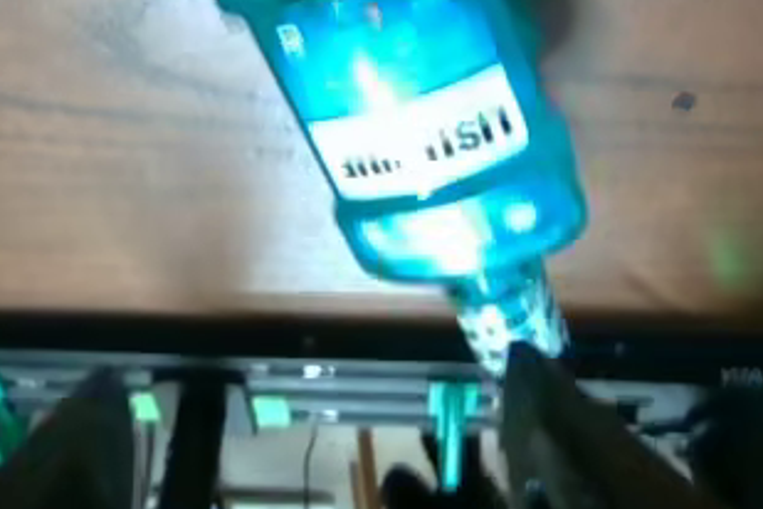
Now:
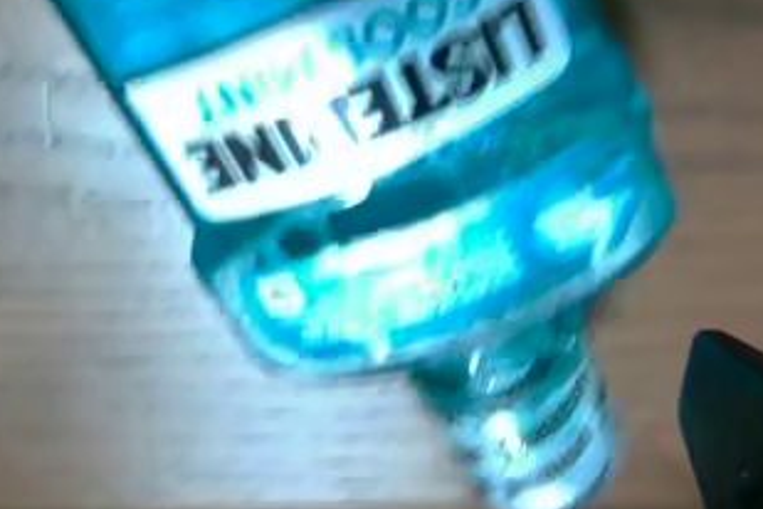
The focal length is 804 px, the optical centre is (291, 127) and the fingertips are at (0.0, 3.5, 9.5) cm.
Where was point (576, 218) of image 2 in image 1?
[525, 216]
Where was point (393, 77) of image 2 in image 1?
[435, 136]
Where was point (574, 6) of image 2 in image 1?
[530, 107]
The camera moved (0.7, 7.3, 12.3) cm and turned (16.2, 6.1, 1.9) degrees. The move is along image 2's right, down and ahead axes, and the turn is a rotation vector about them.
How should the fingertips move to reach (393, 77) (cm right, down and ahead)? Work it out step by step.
Same point in image 1: (435, 136)
Lens distortion: small
Without the rotation = (435, 136) rotated by (-16.2, -6.1, -1.9) degrees = (356, 365)
Parallax in y = 365 − 77 = 288 px
Pixels from centre = 365 − 127 = 238 px
Depth = (focal length × move down − pixels from centre × move ahead) ÷ parallax = (804 × 7.3 − 238 × 12.3) ÷ 288 = (5869.2 − 2927.4) ÷ 288 = 2941.8 ÷ 288 = 10.2 cm
Right of the camera = (x − centre x) × depth ÷ focal length = (393 − 291) × 10.2 ÷ 804 = 1.3 cm
Down from the camera = (y − centre y) × depth ÷ focal length = (77 − 127) × 10.2 ÷ 804 = -0.6 cm
From the fingertips = (right, down, depth) − fingertips = (1.3, -0.6, 10.2) − (0.0, 3.5, 9.5) = (1.3, -4.1, 0.7) cm
If I closed now, would that point be between the fingertips? no
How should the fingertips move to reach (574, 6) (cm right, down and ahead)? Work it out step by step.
Same point in image 1: (530, 107)
Lens distortion: small
Without the rotation = (530, 107) rotated by (-16.2, -6.1, -1.9) degrees = (448, 330)
Parallax in y = 330 − 6 = 324 px
Pixels from centre = 330 − 127 = 203 px
Depth = (focal length × move down − pixels from centre × move ahead) ÷ parallax = (804 × 7.3 − 203 × 12.3) ÷ 324 = (5869.2 − 2496.9) ÷ 324 = 3372.3 ÷ 324 = 10.4 cm
Right of the camera = (x − centre x) × depth ÷ focal length = (574 − 291) × 10.4 ÷ 804 = 3.7 cm
Down from the camera = (y − centre y) × depth ÷ focal length = (6 − 127) × 10.4 ÷ 804 = -1.6 cm
From the fingertips = (right, down, depth) − fingertips = (3.7, -1.6, 10.4) − (0.0, 3.5, 9.5) = (3.7, -5.1, 0.9) cm
If I closed now, would that point be between the fingertips? no
